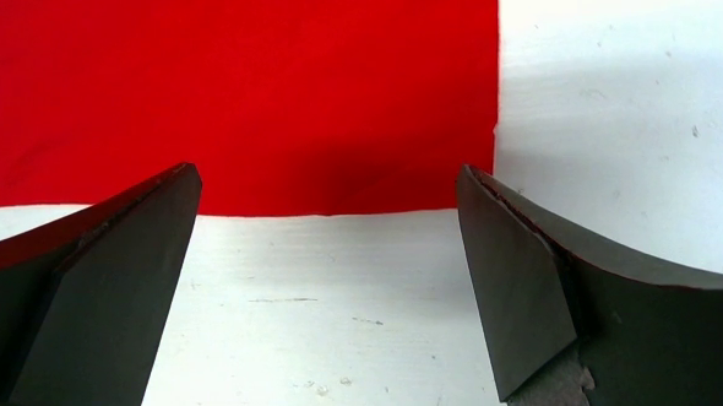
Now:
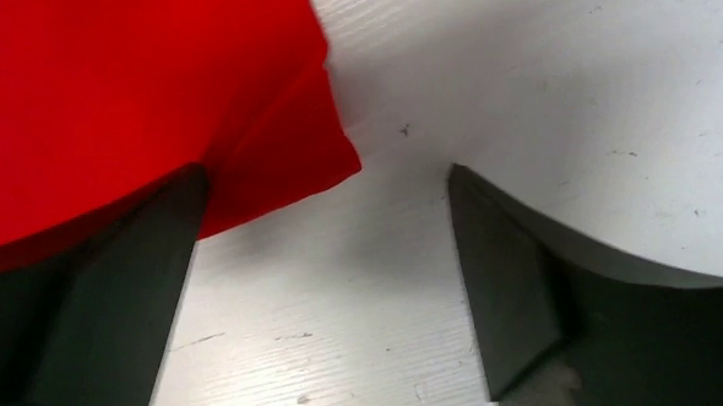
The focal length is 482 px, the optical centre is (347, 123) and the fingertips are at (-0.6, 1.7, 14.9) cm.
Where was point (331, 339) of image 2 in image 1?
[394, 333]
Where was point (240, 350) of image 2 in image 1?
[322, 317]
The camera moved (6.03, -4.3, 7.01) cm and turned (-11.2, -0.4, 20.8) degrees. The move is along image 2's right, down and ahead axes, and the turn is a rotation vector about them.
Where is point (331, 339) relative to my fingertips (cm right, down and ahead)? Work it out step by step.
Same point in image 1: (394, 333)
Lens distortion: small
Corrected for the turn = (394, 333) rotated by (11.2, 0.4, -20.8) degrees = (446, 202)
Parallax in y = 202 − 339 = -137 px
Pixels from centre = 202 − 123 = 79 px
Depth = (focal length × move down − pixels from centre × move ahead) / parallax = (482 × (-4.3) − 79 × 7.01) / (-137) = (-2072.6 − 553.79) / (-137) = -2626.39 / (-137) = 19.2 cm
Right of the camera = (x − centre x) × depth / focal length = (331 − 347) × 19.2 / 482 = -0.6 cm
Down from the camera = (y − centre y) × depth / focal length = (339 − 123) × 19.2 / 482 = 8.6 cm
Offset = (right, down, depth) − fingertips = (-0.6, 8.6, 19.2) − (-0.6, 1.7, 14.9) = (0.0, 6.9, 4.3) cm
Between the fingers? no
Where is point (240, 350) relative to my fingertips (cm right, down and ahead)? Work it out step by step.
Same point in image 1: (322, 317)
Lens distortion: small
Corrected for the turn = (322, 317) rotated by (11.2, 0.4, -20.8) degrees = (377, 212)
Parallax in y = 212 − 350 = -138 px
Pixels from centre = 212 − 123 = 89 px
Depth = (focal length × move down − pixels from centre × move ahead) / parallax = (482 × (-4.3) − 89 × 7.01) / (-138) = (-2072.6 − 623.89) / (-138) = -2696.49 / (-138) = 19.5 cm
Right of the camera = (x − centre x) × depth / focal length = (240 − 347) × 19.5 / 482 = -4.3 cm
Down from the camera = (y − centre y) × depth / focal length = (350 − 123) × 19.5 / 482 = 9.2 cm
Offset = (right, down, depth) − fingertips = (-4.3, 9.2, 19.5) − (-0.6, 1.7, 14.9) = (-3.7, 7.5, 4.6) cm
Between the fingers? no
